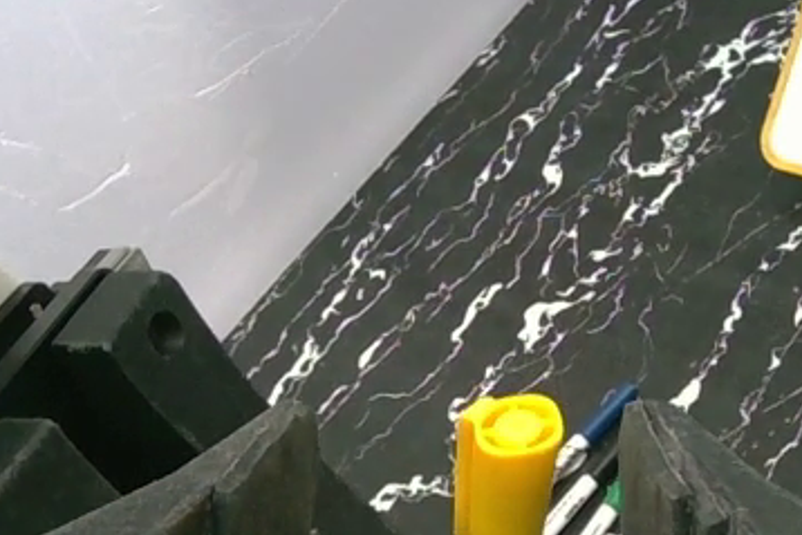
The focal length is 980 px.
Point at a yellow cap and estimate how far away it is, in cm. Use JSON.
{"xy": [507, 426], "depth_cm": 12.9}
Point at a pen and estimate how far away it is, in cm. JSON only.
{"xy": [592, 437], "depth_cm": 54.6}
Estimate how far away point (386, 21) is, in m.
0.829
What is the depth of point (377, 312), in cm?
70.7
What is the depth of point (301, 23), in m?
0.775
